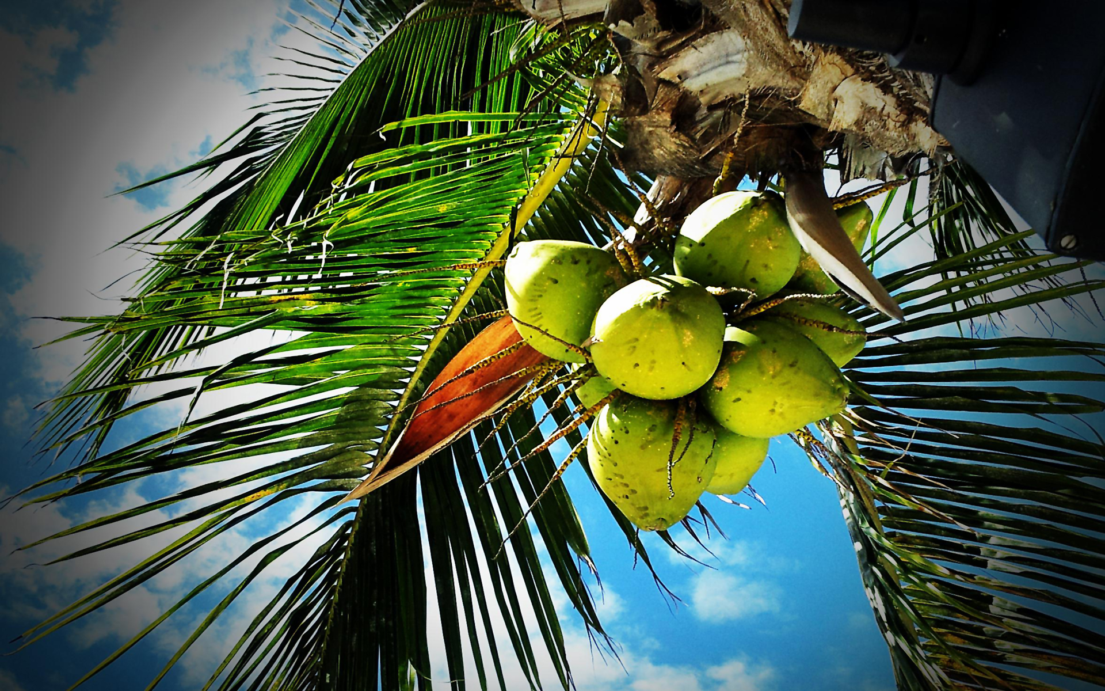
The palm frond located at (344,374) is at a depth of 171.8 cm.
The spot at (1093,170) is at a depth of 73.8 cm.
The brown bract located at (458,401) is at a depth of 143.6 cm.
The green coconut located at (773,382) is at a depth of 109.7 cm.
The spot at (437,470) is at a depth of 182.4 cm.
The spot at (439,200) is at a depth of 168.3 cm.
